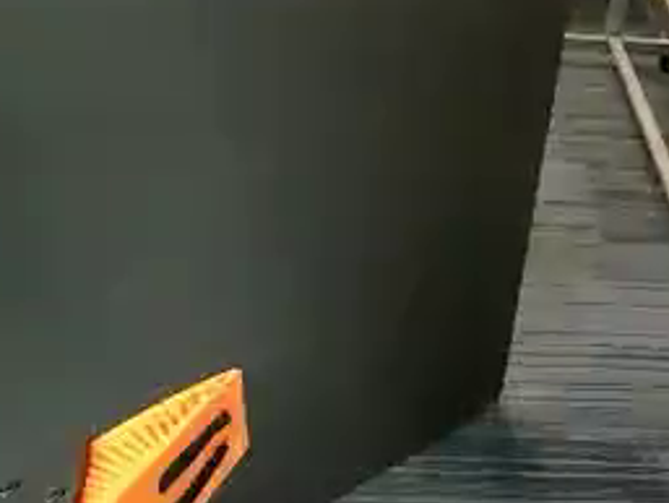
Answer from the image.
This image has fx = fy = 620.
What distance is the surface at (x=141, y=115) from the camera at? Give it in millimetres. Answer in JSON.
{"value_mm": 548}

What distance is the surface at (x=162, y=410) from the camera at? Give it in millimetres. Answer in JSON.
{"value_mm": 164}

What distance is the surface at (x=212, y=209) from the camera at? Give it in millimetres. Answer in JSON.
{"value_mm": 631}

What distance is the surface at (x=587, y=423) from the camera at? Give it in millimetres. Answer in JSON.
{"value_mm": 1144}

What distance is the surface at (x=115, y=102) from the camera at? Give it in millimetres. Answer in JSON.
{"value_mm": 533}

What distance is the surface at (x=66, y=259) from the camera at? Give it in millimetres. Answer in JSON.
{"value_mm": 601}

